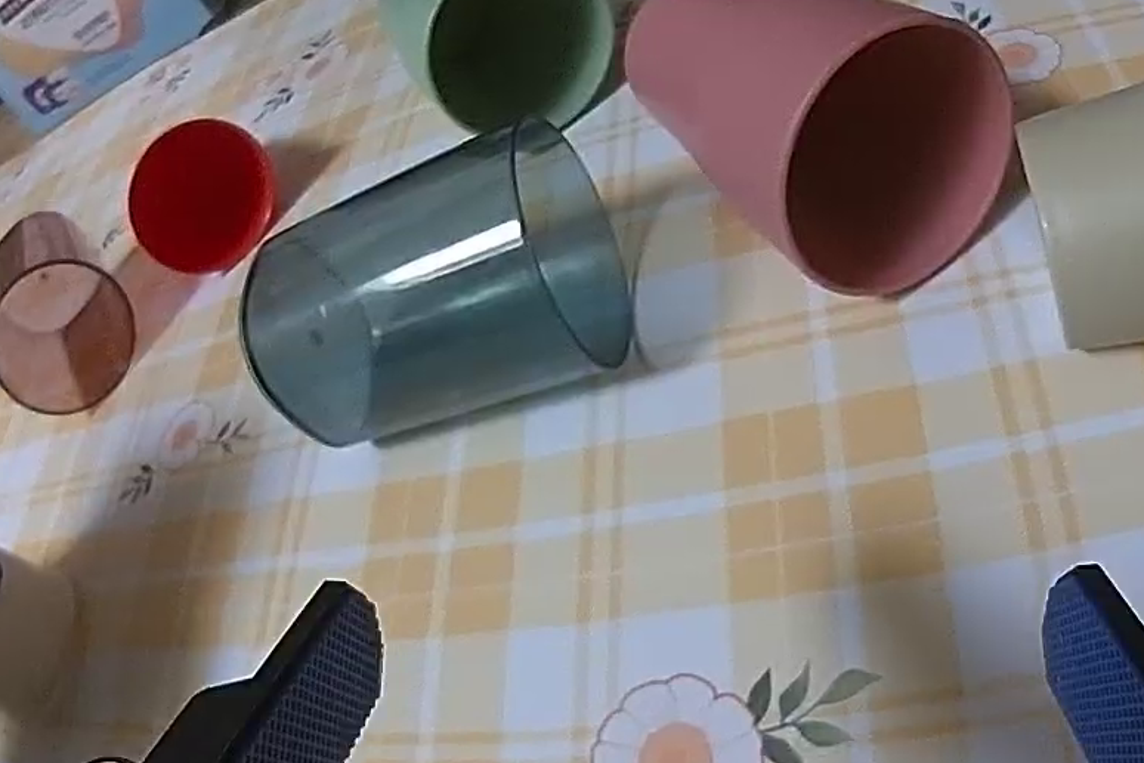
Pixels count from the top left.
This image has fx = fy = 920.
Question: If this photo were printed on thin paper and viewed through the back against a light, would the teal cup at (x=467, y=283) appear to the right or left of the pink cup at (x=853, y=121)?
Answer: Right.

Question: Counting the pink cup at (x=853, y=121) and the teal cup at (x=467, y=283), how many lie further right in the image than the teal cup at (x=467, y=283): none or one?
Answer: One.

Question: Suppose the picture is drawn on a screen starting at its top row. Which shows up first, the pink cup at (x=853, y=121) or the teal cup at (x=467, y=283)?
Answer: The pink cup.

